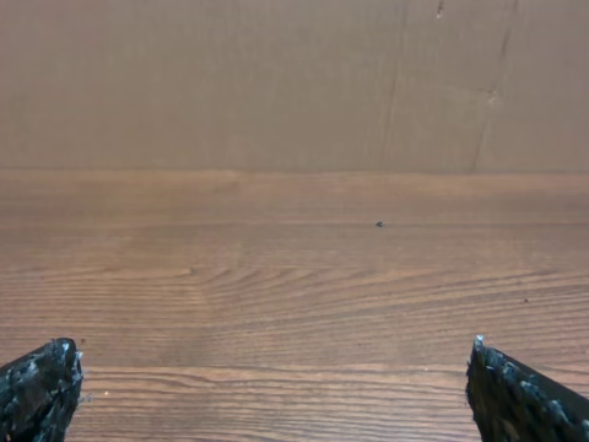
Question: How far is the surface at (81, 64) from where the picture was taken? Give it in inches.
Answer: Approximately 21.4 inches.

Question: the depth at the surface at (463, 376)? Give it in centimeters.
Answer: Approximately 29.8 centimeters.

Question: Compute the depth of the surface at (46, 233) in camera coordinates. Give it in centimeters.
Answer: Approximately 45.1 centimeters.

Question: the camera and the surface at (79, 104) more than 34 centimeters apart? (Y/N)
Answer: Y.

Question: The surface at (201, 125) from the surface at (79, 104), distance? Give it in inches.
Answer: Approximately 7.1 inches.

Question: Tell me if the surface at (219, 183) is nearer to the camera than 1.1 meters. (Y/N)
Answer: Y.

